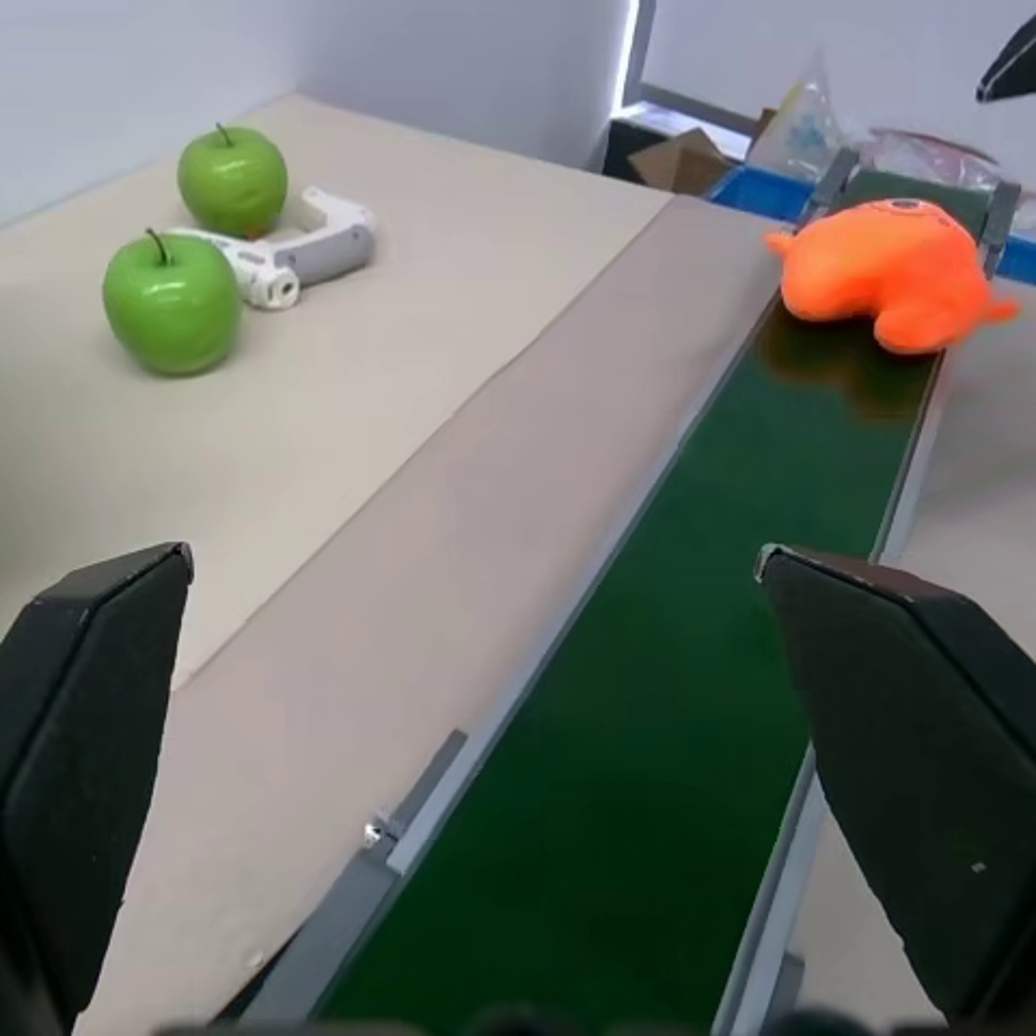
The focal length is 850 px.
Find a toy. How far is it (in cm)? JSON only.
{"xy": [888, 268], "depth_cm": 38.8}
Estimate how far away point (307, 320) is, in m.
0.530
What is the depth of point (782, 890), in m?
0.216
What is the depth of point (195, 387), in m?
0.476
